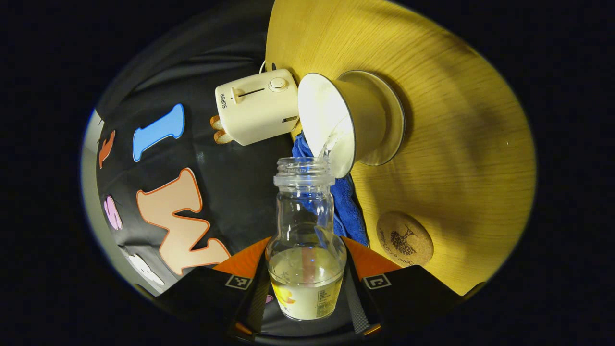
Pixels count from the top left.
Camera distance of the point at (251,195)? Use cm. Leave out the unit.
47.5
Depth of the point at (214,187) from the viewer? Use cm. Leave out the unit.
45.6
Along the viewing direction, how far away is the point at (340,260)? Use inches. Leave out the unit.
3.4
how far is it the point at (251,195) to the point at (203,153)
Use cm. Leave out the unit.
23.3
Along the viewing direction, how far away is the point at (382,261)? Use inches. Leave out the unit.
3.1
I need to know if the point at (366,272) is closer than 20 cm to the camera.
yep
